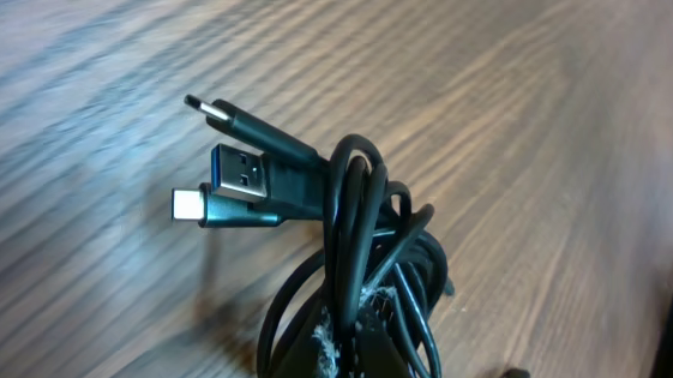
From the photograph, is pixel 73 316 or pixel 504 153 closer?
pixel 73 316

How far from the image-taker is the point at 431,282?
0.556 ft

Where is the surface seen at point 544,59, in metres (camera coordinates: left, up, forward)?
(-0.175, 0.109, 0.319)

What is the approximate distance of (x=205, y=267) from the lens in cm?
15.4

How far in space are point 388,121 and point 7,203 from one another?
6.47 inches

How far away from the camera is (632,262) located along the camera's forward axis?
0.38 m

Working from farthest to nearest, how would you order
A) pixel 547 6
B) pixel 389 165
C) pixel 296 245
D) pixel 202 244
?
1. pixel 547 6
2. pixel 389 165
3. pixel 296 245
4. pixel 202 244

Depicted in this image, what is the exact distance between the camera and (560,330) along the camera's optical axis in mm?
294

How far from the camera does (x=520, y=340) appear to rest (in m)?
0.26

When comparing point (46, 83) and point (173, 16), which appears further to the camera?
point (173, 16)

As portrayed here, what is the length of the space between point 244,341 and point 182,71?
11.1cm

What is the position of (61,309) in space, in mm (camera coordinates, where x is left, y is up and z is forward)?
(89, -39, 129)

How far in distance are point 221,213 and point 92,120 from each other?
6.7 cm

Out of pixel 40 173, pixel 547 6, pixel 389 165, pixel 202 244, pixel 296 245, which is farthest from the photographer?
pixel 547 6

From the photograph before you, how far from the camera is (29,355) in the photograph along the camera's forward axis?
4.86 inches

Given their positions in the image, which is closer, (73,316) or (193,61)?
(73,316)

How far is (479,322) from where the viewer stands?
0.794 ft

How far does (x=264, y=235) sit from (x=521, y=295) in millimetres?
197

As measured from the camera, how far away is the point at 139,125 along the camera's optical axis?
14.6 cm

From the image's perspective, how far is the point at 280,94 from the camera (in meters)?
0.18

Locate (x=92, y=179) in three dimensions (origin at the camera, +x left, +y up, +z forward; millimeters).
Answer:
(84, 3, 137)

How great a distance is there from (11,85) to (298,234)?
11.4 cm

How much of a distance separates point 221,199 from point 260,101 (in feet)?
0.25
